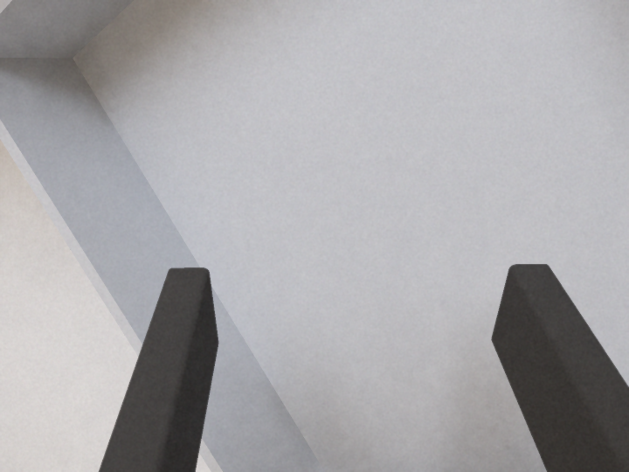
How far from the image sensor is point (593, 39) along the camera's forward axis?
0.113 meters

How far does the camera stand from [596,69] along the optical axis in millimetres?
114

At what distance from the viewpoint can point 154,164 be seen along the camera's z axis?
160 mm

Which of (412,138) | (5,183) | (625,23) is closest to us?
(625,23)

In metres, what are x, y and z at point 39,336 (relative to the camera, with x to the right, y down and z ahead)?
(-0.107, 0.039, 0.206)

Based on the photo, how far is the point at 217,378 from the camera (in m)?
0.151

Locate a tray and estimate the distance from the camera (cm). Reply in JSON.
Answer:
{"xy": [335, 201], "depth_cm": 14.4}

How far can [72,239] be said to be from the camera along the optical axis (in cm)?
13.2

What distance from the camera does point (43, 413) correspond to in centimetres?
21.9

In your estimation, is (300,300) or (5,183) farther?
(5,183)

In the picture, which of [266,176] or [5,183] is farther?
[5,183]

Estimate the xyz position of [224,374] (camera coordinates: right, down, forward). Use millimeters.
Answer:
(-26, 40, 154)

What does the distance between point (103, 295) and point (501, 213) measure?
0.101m

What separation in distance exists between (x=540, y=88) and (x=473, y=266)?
4.5cm

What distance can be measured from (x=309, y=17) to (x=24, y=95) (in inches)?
3.01

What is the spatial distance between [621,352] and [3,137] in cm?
16.0

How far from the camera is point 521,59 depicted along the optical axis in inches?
4.66

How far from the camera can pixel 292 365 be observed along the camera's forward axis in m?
0.165
